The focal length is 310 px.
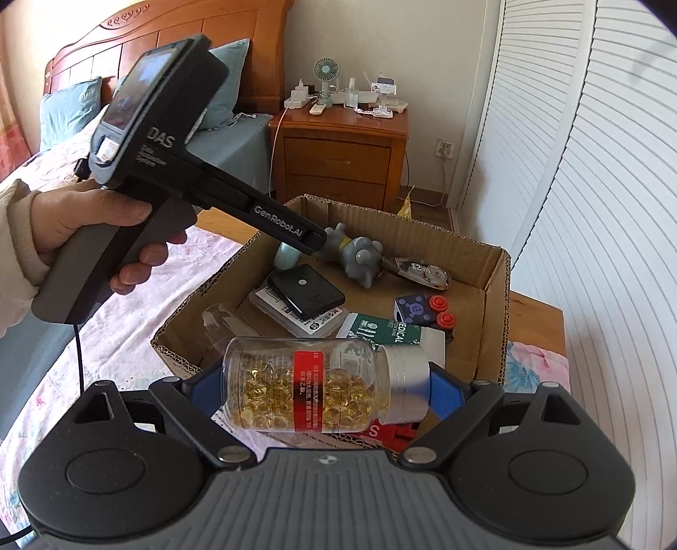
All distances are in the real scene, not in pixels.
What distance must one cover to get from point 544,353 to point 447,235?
176mm

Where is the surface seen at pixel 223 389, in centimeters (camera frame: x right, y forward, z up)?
(-4.0, 11.3, -3.8)

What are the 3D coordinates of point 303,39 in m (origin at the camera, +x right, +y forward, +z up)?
(-0.106, 1.009, 1.046)

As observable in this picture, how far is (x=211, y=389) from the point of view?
110 mm

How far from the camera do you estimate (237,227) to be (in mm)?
439

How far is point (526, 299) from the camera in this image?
35.2 cm

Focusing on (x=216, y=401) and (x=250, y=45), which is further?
(x=250, y=45)

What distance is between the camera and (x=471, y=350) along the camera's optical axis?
0.284 metres

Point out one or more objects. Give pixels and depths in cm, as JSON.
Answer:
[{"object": "cardboard box", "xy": [491, 270], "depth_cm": 32.4}, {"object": "capsule bottle", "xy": [305, 390], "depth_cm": 11.3}]

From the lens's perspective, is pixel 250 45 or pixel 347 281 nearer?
pixel 347 281

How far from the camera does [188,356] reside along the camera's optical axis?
0.826 ft

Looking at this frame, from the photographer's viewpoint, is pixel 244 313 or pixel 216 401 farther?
pixel 244 313

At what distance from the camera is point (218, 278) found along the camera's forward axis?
272mm

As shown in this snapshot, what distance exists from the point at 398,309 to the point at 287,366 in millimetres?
193

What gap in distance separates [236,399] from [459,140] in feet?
4.792

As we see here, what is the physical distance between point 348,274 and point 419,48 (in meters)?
1.200

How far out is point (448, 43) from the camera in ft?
2.988

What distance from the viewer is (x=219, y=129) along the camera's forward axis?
968 mm
